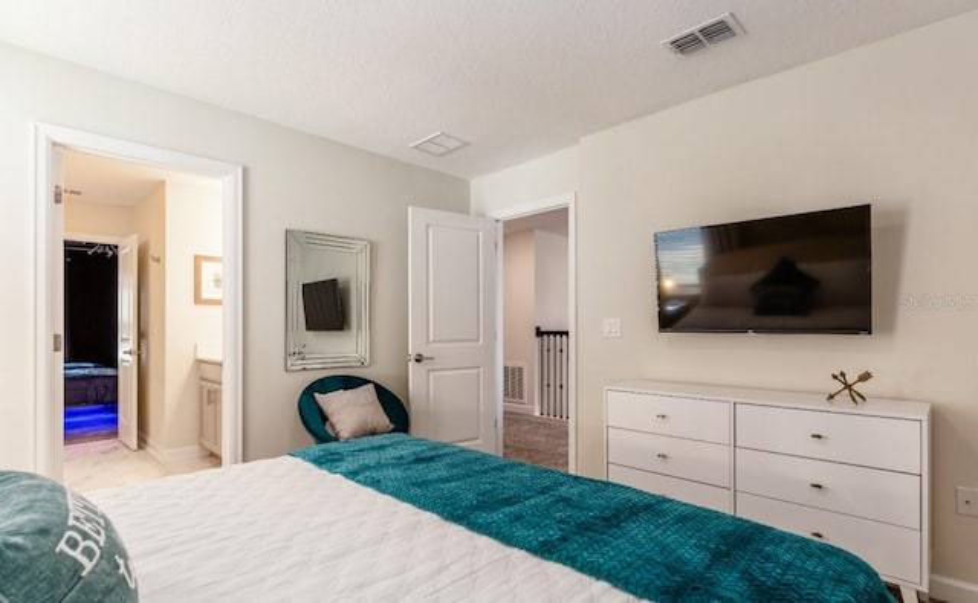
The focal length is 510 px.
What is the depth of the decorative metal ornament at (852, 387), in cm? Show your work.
Edge pixels: (830, 375), (873, 375)
Real size ≈ 19.0 cm
Size in pixels = 873 − 830 = 43 px
Depth = focal length × real size / size in pixels = 510 × 19.0 / 43 = 225.3 cm
